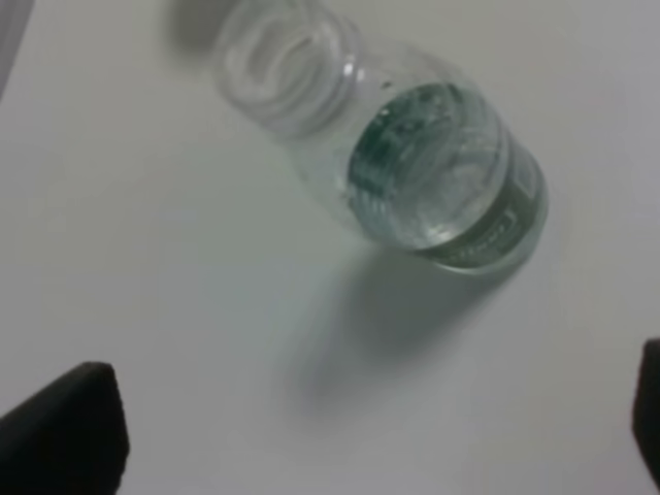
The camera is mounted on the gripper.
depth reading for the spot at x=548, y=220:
26 centimetres.
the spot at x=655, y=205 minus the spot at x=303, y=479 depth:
-5 centimetres.
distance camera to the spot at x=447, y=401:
27 centimetres.
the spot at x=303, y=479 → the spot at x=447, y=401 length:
8 centimetres.
